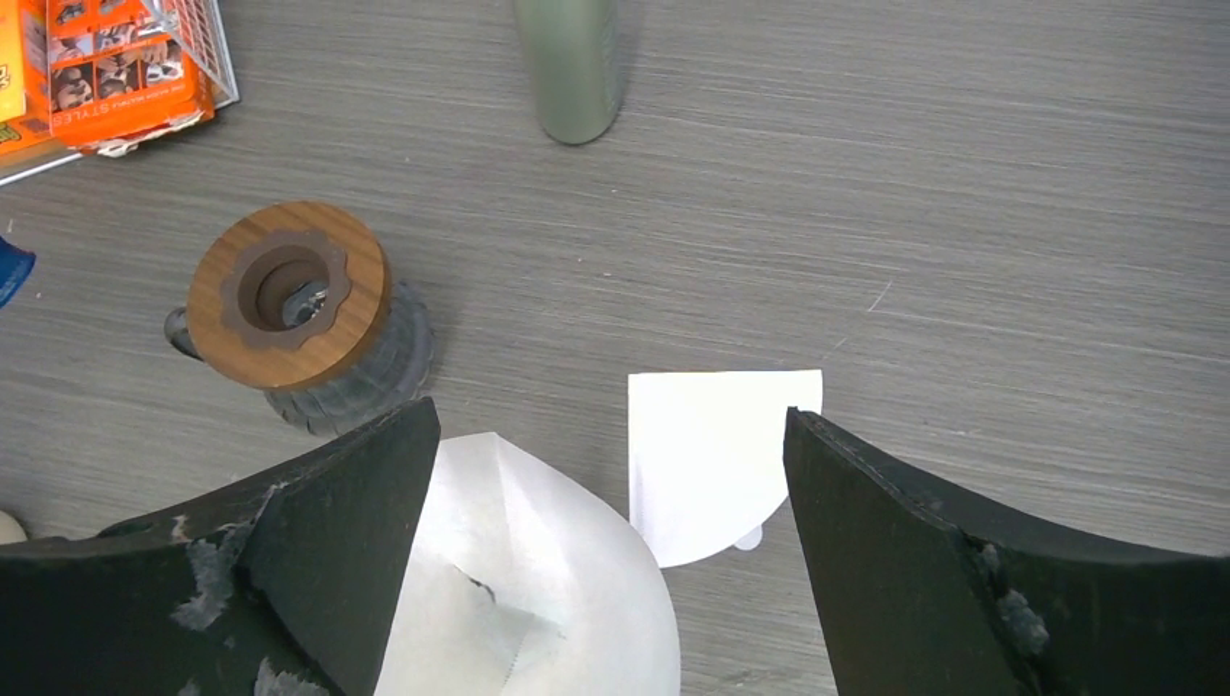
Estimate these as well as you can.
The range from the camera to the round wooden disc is 0.30 meters.
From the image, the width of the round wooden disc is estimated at 0.10 meters.
